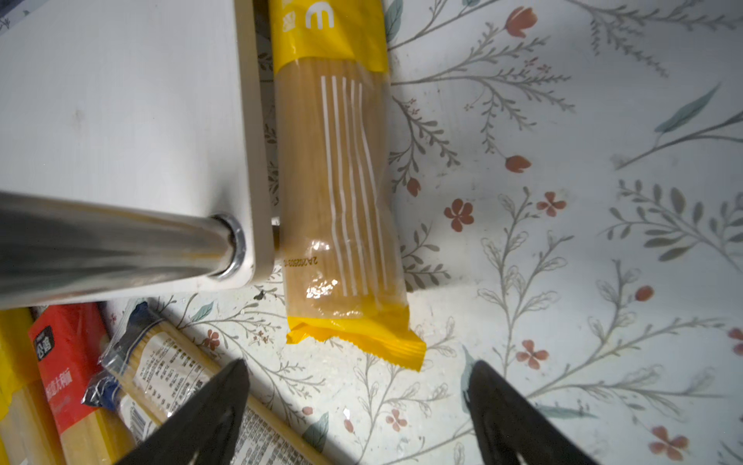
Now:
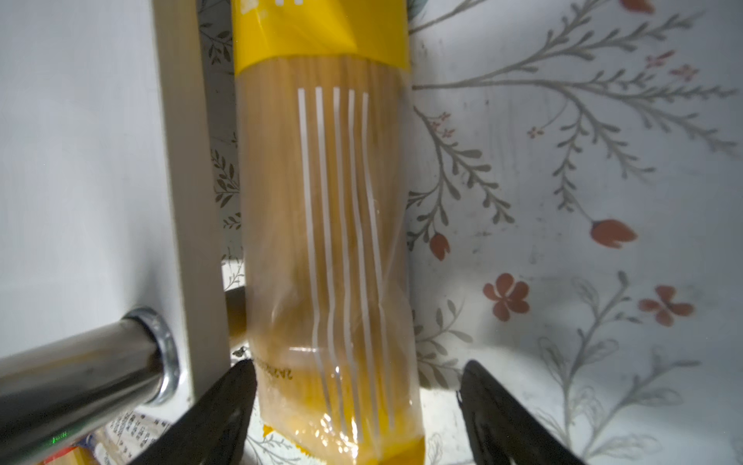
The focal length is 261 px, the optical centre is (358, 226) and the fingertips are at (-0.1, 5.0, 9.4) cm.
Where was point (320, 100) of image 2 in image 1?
[334, 83]
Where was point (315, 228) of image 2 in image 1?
[333, 162]
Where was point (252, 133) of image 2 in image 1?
[287, 105]
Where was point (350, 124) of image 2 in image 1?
[352, 99]
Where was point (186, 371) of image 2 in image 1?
[251, 250]
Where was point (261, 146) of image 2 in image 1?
[294, 113]
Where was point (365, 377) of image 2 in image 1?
[367, 252]
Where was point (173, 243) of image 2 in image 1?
[244, 167]
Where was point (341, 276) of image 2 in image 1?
[348, 190]
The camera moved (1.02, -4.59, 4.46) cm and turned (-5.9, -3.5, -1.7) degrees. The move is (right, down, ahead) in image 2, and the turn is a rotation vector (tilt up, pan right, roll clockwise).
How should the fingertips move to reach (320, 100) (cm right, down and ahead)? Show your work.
In image 1: (334, 83)
Lens distortion: small, but non-square pixels can throw off triangulation
Estimated depth ≈ 8.7 cm
Right of the camera ≈ -1.3 cm
Down from the camera ≈ -4.0 cm
From the fingertips = (right, down, depth) - fingertips = (-1.3, -4.0, 8.7) - (-0.1, 5.0, 9.4) = (-1.2, -9.0, -0.7) cm
Between the fingers? no
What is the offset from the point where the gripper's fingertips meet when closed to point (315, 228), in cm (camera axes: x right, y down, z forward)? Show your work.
In image 1: (333, 162)
Lens distortion: small, but non-square pixels can throw off triangulation
Estimated depth ≈ 8.7 cm
Right of the camera = (x - centre x) * depth / focal length = (315 - 358) * 8.7 / 261 = -1.4 cm
Down from the camera = (y - centre y) * depth / focal length = (228 - 226) * 8.7 / 261 = 0.1 cm
From the fingertips = (right, down, depth) - fingertips = (-1.4, 0.1, 8.7) - (-0.1, 5.0, 9.4) = (-1.3, -4.9, -0.7) cm
Between the fingers? no
